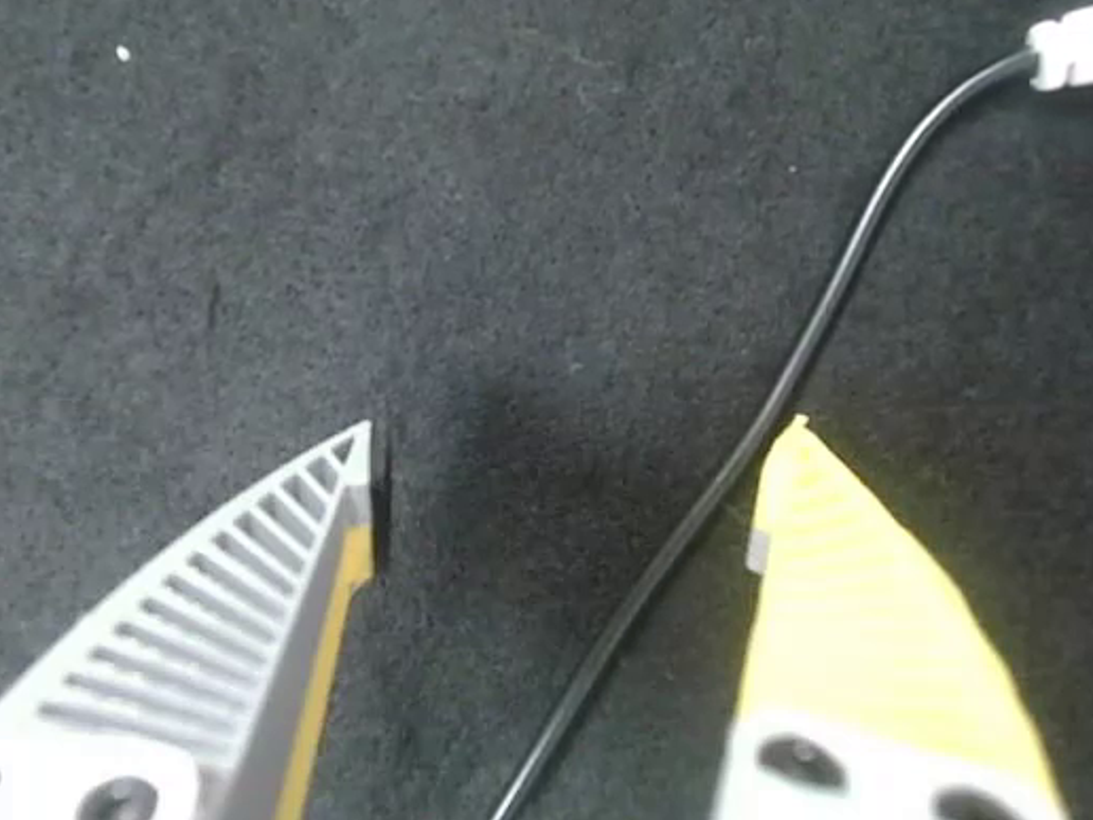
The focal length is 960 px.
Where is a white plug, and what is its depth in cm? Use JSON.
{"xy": [1089, 43], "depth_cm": 12.6}
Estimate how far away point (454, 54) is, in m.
0.141
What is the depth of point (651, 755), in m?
0.139
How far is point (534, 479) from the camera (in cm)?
14.1
